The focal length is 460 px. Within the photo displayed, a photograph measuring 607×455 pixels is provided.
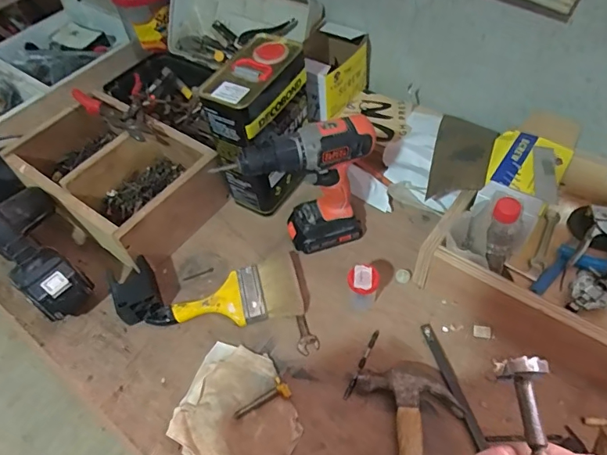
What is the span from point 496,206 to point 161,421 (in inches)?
20.48

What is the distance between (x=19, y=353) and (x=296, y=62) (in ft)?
5.07

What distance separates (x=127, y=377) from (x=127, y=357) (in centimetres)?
3.2

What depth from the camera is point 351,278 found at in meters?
0.64

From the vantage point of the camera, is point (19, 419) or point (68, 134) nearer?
point (68, 134)

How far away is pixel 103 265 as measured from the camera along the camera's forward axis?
775 mm

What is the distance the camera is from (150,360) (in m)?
0.66

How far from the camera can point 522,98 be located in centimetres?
73.2

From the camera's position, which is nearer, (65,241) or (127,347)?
(127,347)

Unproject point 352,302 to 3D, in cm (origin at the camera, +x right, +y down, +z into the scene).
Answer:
(7.4, 11.4, 68.7)

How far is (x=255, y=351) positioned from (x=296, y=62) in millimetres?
431

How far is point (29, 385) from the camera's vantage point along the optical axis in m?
1.55

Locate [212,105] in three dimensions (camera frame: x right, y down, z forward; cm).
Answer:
(-13.0, -17.5, 65.3)

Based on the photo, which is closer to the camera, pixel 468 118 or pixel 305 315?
pixel 305 315

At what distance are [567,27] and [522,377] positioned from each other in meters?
0.52

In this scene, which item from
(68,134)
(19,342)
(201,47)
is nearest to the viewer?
(68,134)

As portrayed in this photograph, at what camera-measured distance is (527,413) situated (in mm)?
301

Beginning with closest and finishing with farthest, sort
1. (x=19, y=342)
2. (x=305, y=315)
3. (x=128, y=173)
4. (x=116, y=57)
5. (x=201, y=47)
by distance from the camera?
1. (x=305, y=315)
2. (x=128, y=173)
3. (x=201, y=47)
4. (x=116, y=57)
5. (x=19, y=342)

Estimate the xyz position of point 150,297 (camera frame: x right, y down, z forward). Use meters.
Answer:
(-0.225, 0.103, 0.672)

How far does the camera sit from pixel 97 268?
0.78m

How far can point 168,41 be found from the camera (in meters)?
1.03

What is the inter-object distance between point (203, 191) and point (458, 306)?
17.28 inches

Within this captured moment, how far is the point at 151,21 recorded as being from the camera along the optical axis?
105.7 centimetres
